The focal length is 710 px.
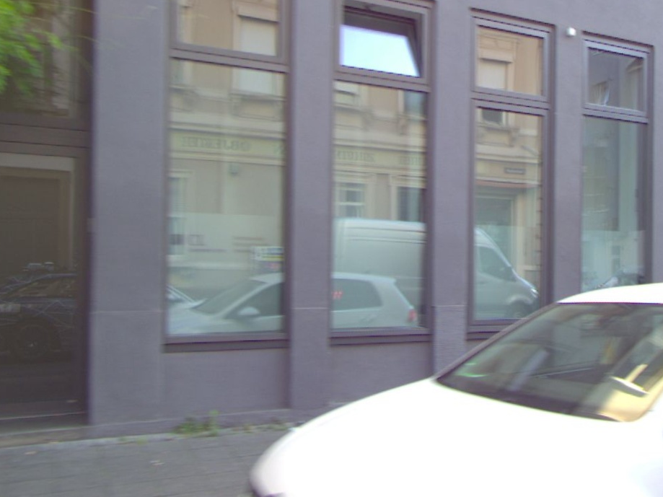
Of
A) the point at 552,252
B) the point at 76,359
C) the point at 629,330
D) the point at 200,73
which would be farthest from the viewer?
the point at 552,252

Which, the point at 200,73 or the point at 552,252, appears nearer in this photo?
the point at 200,73

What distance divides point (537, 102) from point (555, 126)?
0.31m

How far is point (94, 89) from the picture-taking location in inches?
228

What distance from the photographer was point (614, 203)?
8458mm

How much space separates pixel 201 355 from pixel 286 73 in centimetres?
245

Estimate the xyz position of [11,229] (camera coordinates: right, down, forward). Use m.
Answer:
(-2.57, -0.14, 6.14)

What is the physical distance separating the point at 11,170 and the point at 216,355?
2173 millimetres

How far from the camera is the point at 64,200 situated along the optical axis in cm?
621

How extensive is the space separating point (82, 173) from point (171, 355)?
1655mm

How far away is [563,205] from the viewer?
291 inches

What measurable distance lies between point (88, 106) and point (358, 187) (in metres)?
2.68

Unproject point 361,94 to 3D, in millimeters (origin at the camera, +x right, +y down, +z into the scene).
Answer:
(330, -1530, 7410)

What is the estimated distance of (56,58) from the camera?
6290 millimetres

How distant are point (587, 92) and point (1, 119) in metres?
6.22

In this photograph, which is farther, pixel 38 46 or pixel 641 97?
pixel 641 97

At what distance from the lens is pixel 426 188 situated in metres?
6.95

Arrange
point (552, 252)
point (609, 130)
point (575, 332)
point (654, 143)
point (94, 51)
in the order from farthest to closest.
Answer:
point (609, 130) > point (654, 143) > point (552, 252) > point (94, 51) > point (575, 332)

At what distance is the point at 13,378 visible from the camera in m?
6.17

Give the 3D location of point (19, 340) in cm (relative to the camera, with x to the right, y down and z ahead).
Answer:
(-250, 73, 613)

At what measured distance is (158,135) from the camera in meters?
6.00

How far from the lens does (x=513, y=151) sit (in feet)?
26.3

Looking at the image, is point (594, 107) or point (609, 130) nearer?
point (594, 107)
